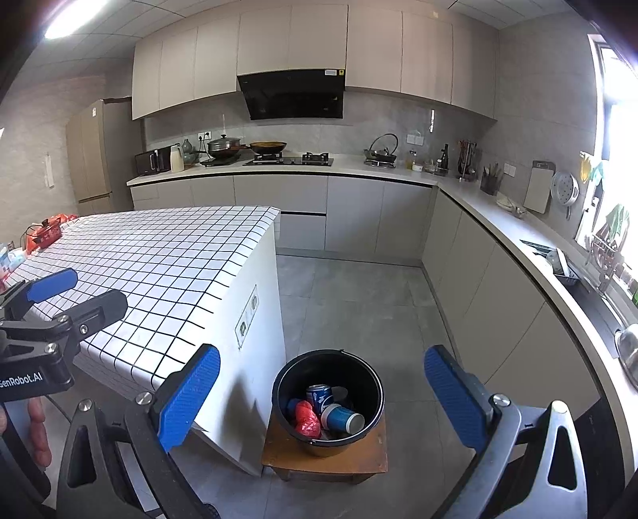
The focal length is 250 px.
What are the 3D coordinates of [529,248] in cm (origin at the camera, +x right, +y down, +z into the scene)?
(89.2, -12.2, 76.3)

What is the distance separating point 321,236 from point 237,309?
1.520m

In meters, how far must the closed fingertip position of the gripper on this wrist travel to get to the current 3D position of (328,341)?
1.323

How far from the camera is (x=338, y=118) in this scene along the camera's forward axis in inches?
71.17

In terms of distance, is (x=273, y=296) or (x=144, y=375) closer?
(x=144, y=375)

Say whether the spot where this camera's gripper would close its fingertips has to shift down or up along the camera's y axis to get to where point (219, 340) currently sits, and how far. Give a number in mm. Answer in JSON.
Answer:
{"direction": "down", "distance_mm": 92}

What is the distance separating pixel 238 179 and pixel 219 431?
1.771 m

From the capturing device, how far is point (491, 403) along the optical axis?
63 mm

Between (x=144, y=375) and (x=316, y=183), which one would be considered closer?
(x=144, y=375)

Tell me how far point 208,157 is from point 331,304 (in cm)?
190.7

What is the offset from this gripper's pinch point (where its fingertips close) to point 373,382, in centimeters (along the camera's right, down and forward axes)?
(11.5, 19.8, 37.2)

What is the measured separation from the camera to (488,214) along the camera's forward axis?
105.5 centimetres

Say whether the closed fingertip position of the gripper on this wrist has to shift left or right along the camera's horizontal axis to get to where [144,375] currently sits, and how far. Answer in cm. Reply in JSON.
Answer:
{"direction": "left", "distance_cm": 25.5}

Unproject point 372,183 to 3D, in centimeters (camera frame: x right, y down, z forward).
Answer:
(37.8, -68.6, 168.8)

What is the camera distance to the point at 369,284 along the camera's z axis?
186.2 cm

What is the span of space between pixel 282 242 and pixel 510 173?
1.964 metres

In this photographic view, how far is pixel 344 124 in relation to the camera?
1.871m

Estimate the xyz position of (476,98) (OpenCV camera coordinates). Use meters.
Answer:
(1.238, -1.422, 1.261)

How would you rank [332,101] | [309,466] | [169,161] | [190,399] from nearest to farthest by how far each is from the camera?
[190,399] < [309,466] < [332,101] < [169,161]

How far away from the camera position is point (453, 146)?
1816mm

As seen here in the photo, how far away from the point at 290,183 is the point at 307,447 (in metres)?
1.698

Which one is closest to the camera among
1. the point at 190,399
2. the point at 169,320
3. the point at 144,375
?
the point at 190,399

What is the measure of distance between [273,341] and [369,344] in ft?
2.174

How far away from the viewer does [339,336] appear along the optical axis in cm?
144.1

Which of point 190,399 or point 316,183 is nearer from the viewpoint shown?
point 190,399

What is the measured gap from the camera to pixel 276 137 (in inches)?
78.68

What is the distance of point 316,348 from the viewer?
4.470 ft
